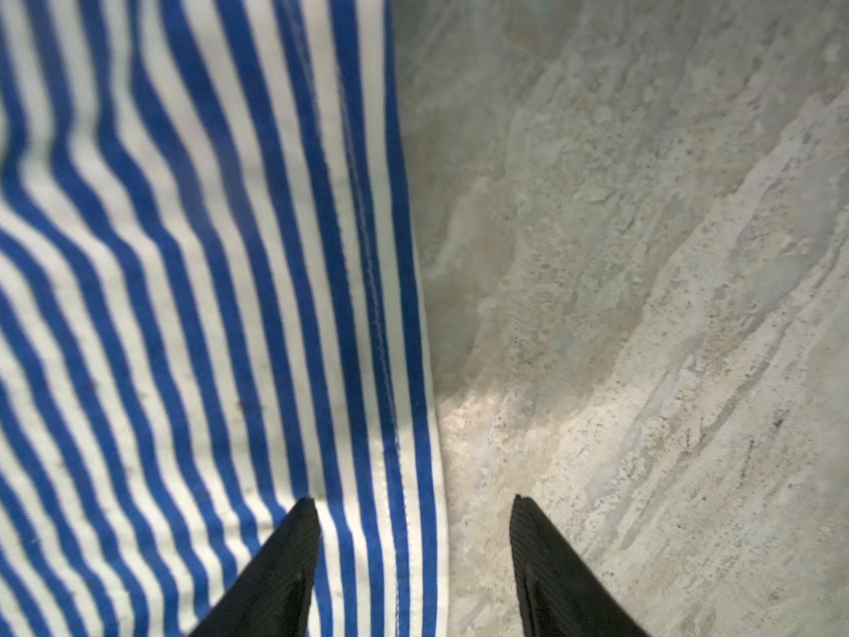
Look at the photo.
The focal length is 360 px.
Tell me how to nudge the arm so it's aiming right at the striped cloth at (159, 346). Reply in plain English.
Lining up the fingers on the striped cloth means moving them 2.4 inches left and 1.6 inches up.
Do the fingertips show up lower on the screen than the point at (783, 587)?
No.
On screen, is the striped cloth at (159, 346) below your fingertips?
No.
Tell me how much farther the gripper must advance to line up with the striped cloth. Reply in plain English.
In the gripper's forward direction, the gap from the tips to the striped cloth measures 0.6 inches.
